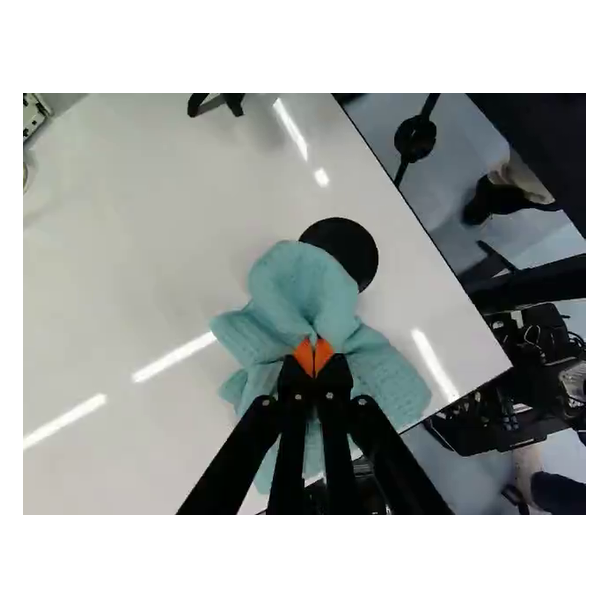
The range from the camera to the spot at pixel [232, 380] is 19.7 cm.
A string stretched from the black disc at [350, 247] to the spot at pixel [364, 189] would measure 6.7 cm.
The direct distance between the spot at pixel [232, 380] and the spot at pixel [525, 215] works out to 142.9 cm.
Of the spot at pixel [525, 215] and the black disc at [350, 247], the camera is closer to the black disc at [350, 247].
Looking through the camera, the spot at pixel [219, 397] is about 22.3 cm away.
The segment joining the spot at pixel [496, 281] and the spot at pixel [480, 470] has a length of 89.5 cm.
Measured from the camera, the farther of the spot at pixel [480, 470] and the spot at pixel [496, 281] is the spot at pixel [480, 470].
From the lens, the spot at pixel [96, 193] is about 24.4 cm away.
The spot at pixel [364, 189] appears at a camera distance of 23.0 cm.
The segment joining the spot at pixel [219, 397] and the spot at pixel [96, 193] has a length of 28.3 cm.
